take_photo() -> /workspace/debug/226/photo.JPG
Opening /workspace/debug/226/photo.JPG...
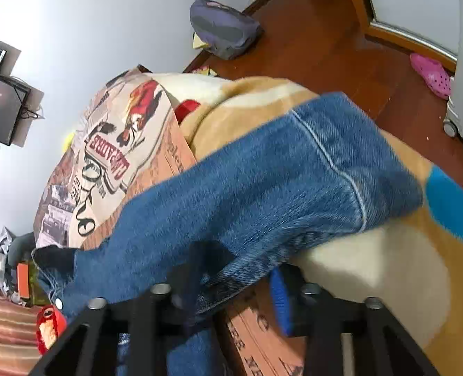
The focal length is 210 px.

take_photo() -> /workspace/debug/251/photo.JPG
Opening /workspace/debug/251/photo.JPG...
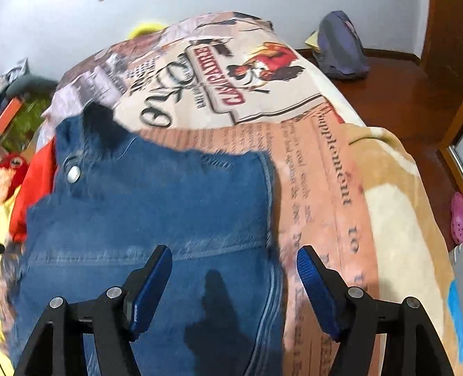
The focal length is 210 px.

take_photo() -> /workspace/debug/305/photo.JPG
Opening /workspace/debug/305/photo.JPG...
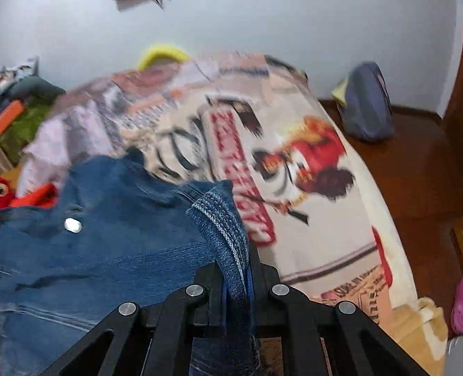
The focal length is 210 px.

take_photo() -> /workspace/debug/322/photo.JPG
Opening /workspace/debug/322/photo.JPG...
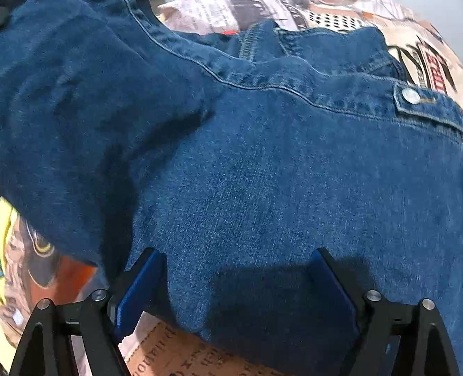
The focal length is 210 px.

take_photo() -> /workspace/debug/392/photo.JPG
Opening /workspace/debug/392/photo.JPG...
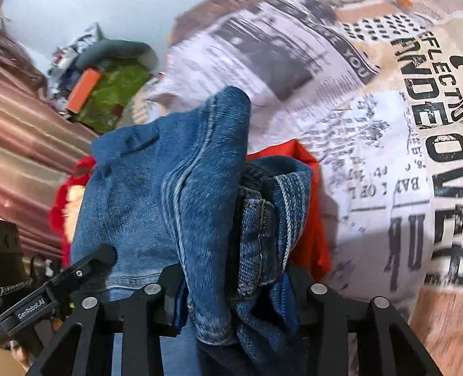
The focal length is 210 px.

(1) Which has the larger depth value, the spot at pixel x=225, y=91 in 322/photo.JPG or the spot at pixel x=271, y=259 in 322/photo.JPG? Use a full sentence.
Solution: Depth comparison of the spot at pixel x=225, y=91 in 322/photo.JPG and the spot at pixel x=271, y=259 in 322/photo.JPG: the farther is the spot at pixel x=225, y=91 in 322/photo.JPG.
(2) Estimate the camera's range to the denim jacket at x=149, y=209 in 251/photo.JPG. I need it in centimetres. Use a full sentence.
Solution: As far as I can tell, the denim jacket at x=149, y=209 in 251/photo.JPG is 20.3 cm from the camera.
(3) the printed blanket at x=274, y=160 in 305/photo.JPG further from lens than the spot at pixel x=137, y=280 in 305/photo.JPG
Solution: yes
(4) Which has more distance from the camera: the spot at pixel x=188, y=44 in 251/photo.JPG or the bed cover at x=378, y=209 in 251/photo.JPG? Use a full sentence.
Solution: Of the pair the bed cover at x=378, y=209 in 251/photo.JPG and the spot at pixel x=188, y=44 in 251/photo.JPG, the one farther out is the spot at pixel x=188, y=44 in 251/photo.JPG.
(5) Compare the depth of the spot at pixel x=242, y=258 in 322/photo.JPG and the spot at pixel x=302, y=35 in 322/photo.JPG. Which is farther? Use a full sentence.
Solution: Measured from the camera, the farther of the spot at pixel x=242, y=258 in 322/photo.JPG and the spot at pixel x=302, y=35 in 322/photo.JPG is the spot at pixel x=302, y=35 in 322/photo.JPG.
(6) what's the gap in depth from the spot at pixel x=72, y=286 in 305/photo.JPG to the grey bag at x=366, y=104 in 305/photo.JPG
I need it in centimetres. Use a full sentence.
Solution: Along the optical axis, the grey bag at x=366, y=104 in 305/photo.JPG is offset behind the spot at pixel x=72, y=286 in 305/photo.JPG by 77.4 cm.
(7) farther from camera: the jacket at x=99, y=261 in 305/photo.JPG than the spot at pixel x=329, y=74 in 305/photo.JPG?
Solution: no
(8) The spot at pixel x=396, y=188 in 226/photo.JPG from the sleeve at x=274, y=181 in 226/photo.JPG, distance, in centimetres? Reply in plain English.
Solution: Straight-line distance, the spot at pixel x=396, y=188 in 226/photo.JPG to the sleeve at x=274, y=181 in 226/photo.JPG: 7.1 cm.
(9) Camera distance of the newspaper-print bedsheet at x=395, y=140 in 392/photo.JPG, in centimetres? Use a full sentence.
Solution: From the lens, the newspaper-print bedsheet at x=395, y=140 in 392/photo.JPG is about 12.4 cm away.
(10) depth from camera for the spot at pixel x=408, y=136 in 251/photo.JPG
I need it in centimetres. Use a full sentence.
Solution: From the lens, the spot at pixel x=408, y=136 in 251/photo.JPG is about 79.3 cm away.
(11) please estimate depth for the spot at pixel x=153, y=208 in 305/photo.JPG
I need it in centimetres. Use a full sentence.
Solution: The spot at pixel x=153, y=208 in 305/photo.JPG appears at a camera distance of 20.5 cm.
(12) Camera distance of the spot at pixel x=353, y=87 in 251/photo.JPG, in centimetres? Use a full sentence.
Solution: Seen from the camera, the spot at pixel x=353, y=87 in 251/photo.JPG lies at a depth of 102.5 cm.
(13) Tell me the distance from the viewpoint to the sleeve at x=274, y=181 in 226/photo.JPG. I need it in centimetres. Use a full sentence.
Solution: The sleeve at x=274, y=181 in 226/photo.JPG appears at a camera distance of 12.1 cm.
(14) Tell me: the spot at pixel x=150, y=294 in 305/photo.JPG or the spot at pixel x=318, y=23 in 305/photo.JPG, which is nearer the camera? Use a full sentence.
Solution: Of the spot at pixel x=150, y=294 in 305/photo.JPG and the spot at pixel x=318, y=23 in 305/photo.JPG, the camera is closer to the spot at pixel x=150, y=294 in 305/photo.JPG.
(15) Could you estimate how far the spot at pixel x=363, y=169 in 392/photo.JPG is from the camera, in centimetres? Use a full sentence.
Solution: From where the picture was taken, the spot at pixel x=363, y=169 in 392/photo.JPG is about 13.3 cm away.
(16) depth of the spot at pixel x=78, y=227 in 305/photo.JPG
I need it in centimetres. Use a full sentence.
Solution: The estimated depth of the spot at pixel x=78, y=227 in 305/photo.JPG from the camera is 20.7 cm.
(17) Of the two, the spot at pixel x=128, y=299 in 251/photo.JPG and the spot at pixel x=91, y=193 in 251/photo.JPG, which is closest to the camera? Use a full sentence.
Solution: Looking at the spot at pixel x=128, y=299 in 251/photo.JPG and the spot at pixel x=91, y=193 in 251/photo.JPG, the camera sits closer to the spot at pixel x=128, y=299 in 251/photo.JPG.
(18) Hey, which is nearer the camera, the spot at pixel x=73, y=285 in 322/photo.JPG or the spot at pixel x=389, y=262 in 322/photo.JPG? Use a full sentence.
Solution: Checking the spot at pixel x=73, y=285 in 322/photo.JPG against the spot at pixel x=389, y=262 in 322/photo.JPG, the one with less depth is the spot at pixel x=389, y=262 in 322/photo.JPG.
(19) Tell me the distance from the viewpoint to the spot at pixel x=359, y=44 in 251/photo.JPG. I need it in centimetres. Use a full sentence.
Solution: Seen from the camera, the spot at pixel x=359, y=44 in 251/photo.JPG lies at a depth of 92.0 cm.
